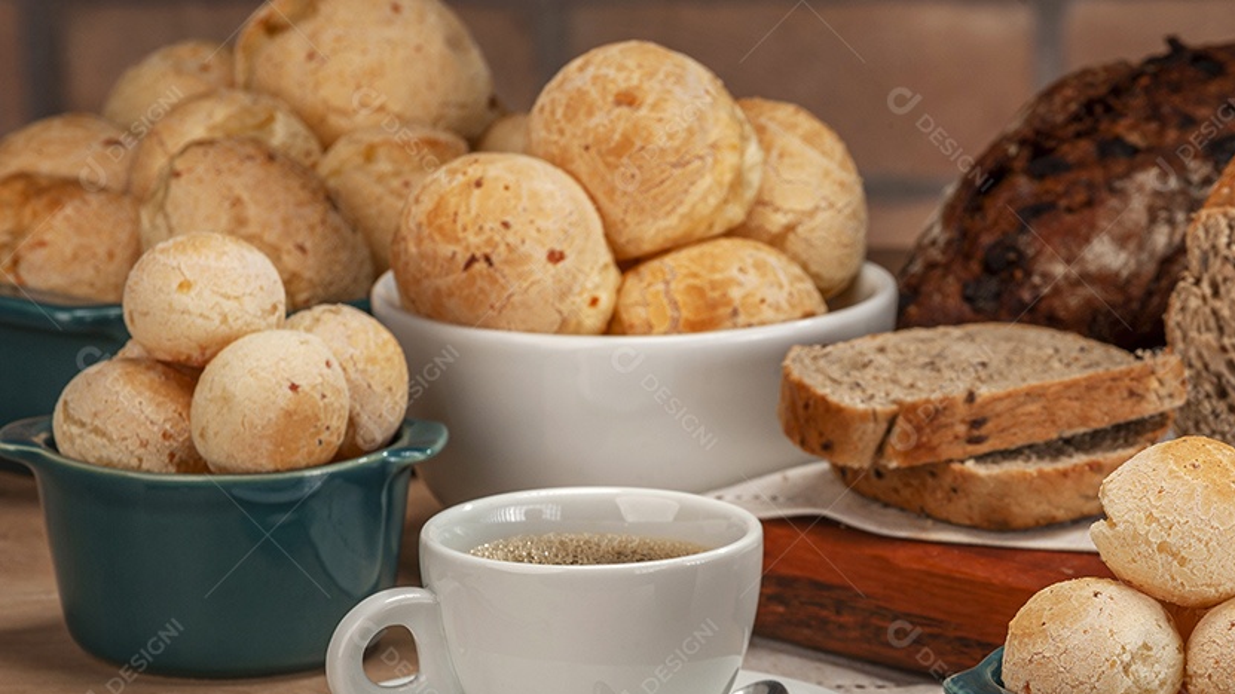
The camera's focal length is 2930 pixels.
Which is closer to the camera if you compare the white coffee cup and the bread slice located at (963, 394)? The white coffee cup.
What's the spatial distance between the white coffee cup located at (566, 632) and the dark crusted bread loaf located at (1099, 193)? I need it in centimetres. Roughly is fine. ~37 cm.
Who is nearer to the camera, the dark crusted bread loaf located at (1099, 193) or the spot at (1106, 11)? The dark crusted bread loaf located at (1099, 193).
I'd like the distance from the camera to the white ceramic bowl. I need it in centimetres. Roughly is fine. ~87 cm.
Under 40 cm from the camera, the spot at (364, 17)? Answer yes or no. No.
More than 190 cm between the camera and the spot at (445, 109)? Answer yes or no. No.
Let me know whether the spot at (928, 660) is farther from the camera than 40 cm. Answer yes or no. Yes.
